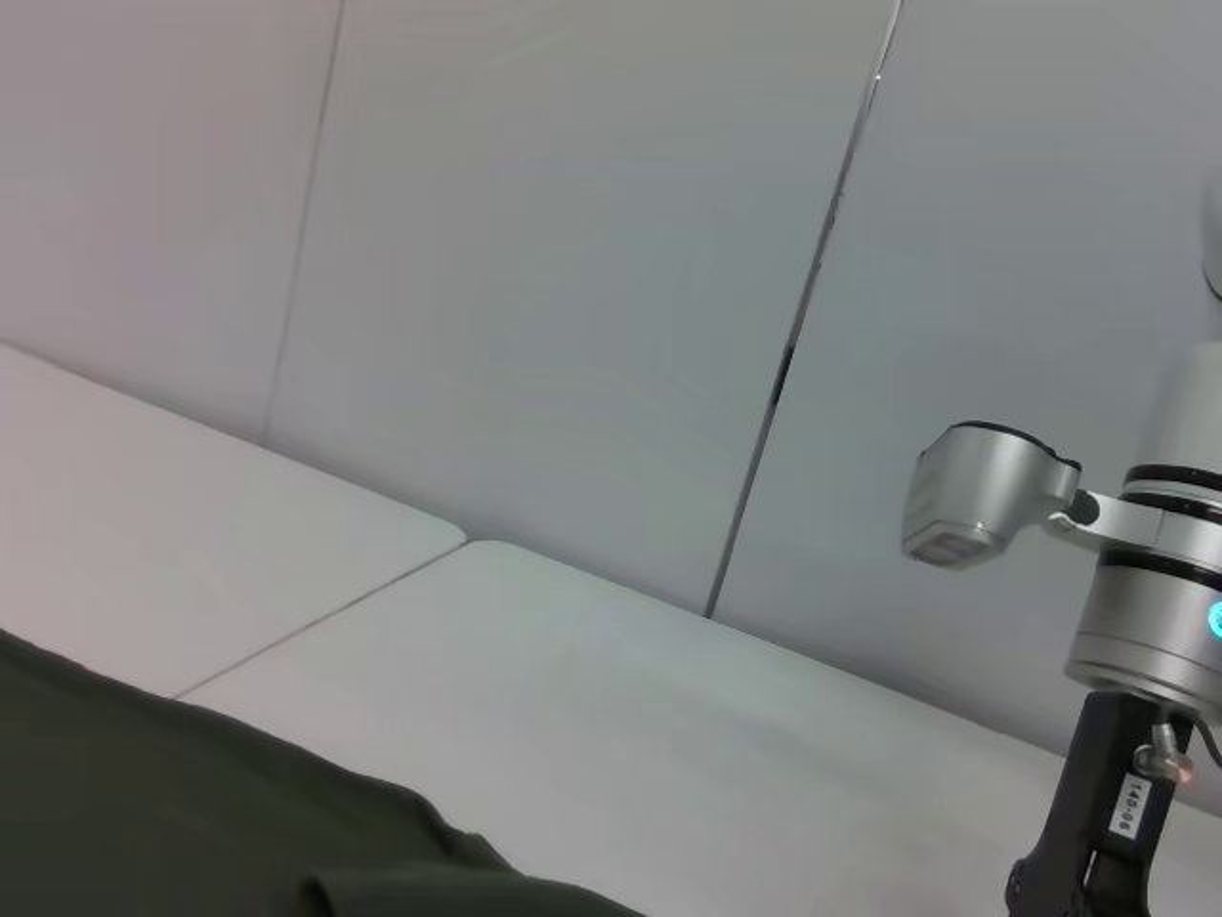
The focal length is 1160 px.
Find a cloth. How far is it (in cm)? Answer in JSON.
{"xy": [155, 807], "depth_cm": 48.3}
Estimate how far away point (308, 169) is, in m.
0.875
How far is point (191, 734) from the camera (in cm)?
53.6
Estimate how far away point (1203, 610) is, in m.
0.428
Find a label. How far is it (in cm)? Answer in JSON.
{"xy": [1135, 791], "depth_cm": 42.7}
